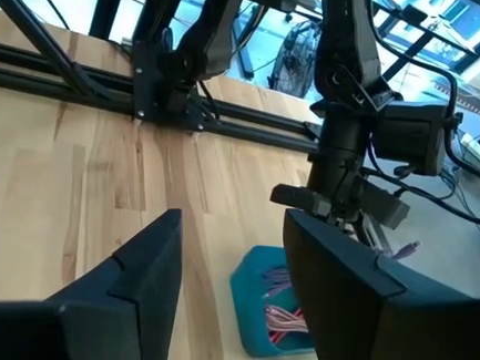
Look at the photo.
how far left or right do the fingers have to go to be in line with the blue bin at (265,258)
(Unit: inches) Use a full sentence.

Laterally, the blue bin at (265,258) lies away from the gripper tips by 2.7 in right.

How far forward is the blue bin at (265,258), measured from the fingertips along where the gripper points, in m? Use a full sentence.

In the pointing direction, the distance still to close between the jaws and the blue bin at (265,258) is 0.301 m.

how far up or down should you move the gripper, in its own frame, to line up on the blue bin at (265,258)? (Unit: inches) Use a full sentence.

The TCP, moving up or down in the gripper frame to center on the blue bin at (265,258), needs to go 9.0 in down.

